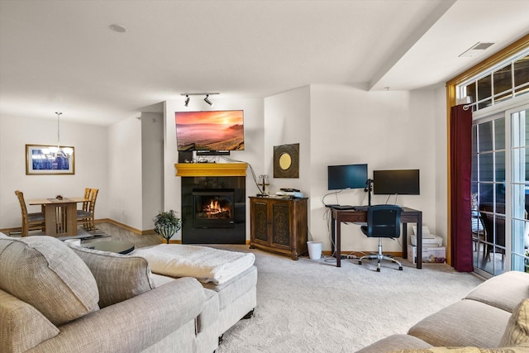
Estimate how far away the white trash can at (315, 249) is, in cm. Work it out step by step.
Endpoints: (314, 241), (314, 260)
Actual size ≈ 27.5 cm
Size in pixels = 260 - 241 = 19 px
Focal length ≈ 290 px
Distance from the camera = focal length * actual size / size in pixels = 290 * 27.5 / 19 = 419.7 cm
